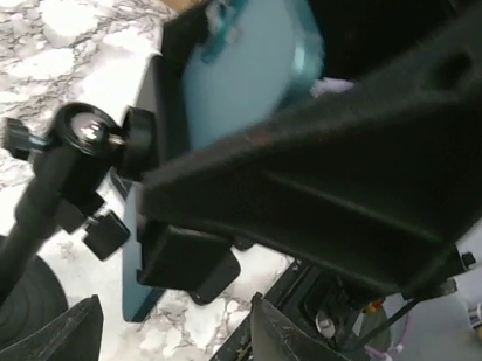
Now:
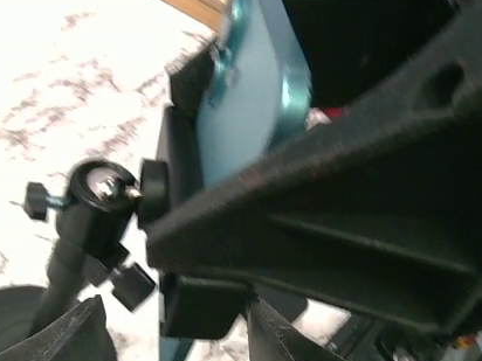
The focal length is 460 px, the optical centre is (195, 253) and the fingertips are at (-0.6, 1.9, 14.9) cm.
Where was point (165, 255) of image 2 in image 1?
[158, 203]
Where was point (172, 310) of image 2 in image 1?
[154, 258]
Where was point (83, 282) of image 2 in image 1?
[55, 228]
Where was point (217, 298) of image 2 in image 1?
[199, 249]
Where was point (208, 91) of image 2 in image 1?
[203, 47]
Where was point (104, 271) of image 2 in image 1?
[80, 218]
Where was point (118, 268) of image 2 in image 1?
[93, 216]
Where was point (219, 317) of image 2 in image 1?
[197, 268]
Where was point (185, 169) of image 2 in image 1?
[169, 122]
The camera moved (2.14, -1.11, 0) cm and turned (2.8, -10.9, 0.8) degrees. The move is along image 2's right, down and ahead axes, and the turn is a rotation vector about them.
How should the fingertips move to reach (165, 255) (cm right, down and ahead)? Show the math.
Same point in image 1: (158, 203)
Lens distortion: small
Corrected for the turn = (158, 203) rotated by (-2.8, 10.9, -0.8) degrees = (245, 226)
Shift in x = 245 - 165 = 80 px
Pixels from centre = 245 - 195 = 50 px
Depth = (focal length * move right - pixels from centre * move ahead) / shift = (460 * 2.14 - 50 * 0) / 80 = (984.4 - 0) / 80 = 984.4 / 80 = 12.3 cm
Right of the camera = (x - centre x) * depth / focal length = (165 - 195) * 12.3 / 460 = -0.8 cm
Down from the camera = (y - centre y) * depth / focal length = (255 - 253) * 12.3 / 460 = 0.1 cm
From the fingertips = (right, down, depth) - fingertips = (-0.8, 0.1, 12.3) - (-0.6, 1.9, 14.9) = (-0.2, -1.8, -2.6) cm
If I closed now, would that point be between the fingertips? no
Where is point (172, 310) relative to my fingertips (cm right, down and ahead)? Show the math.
Same point in image 1: (154, 258)
Lens distortion: small
Corrected for the turn = (154, 258) rotated by (-2.8, 10.9, -0.8) degrees = (242, 281)
Shift in x = 242 - 172 = 70 px
Pixels from centre = 242 - 195 = 47 px
Depth = (focal length * move right - pixels from centre * move ahead) / shift = (460 * 2.14 - 47 * 0) / 70 = (984.4 - 0) / 70 = 984.4 / 70 = 14.1 cm
Right of the camera = (x - centre x) * depth / focal length = (172 - 195) * 14.1 / 460 = -0.7 cm
Down from the camera = (y - centre y) * depth / focal length = (310 - 253) * 14.1 / 460 = 1.7 cm
From the fingertips = (right, down, depth) - fingertips = (-0.7, 1.7, 14.1) - (-0.6, 1.9, 14.9) = (-0.1, -0.2, -0.8) cm
If I closed now, would that point be between the fingertips? yes
